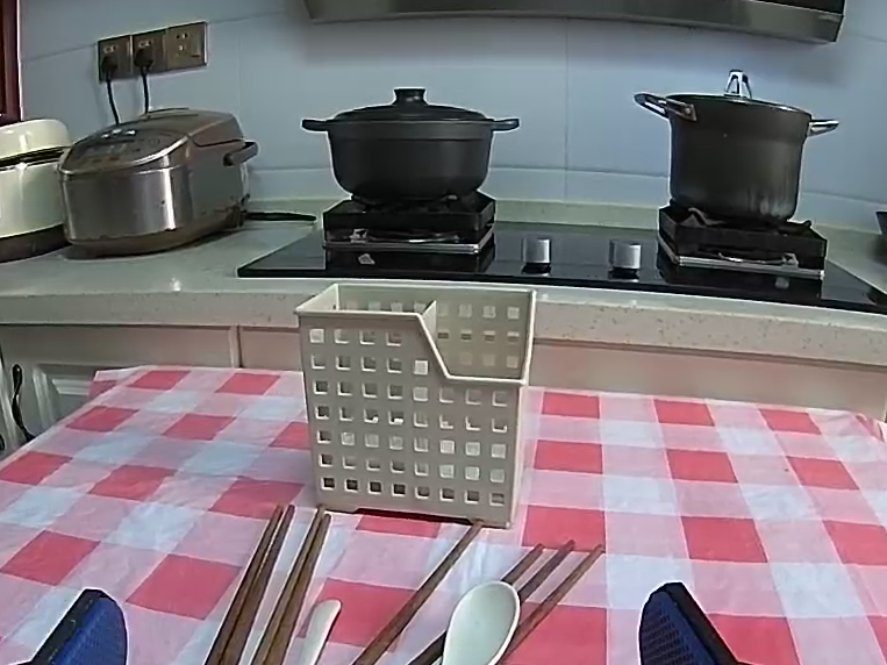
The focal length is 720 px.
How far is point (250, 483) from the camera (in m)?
0.555
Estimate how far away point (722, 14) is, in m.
0.931
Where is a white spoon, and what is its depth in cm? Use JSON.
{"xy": [486, 620], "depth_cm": 36.0}
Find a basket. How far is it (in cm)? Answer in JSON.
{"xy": [415, 379], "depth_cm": 45.1}
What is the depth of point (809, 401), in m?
0.657
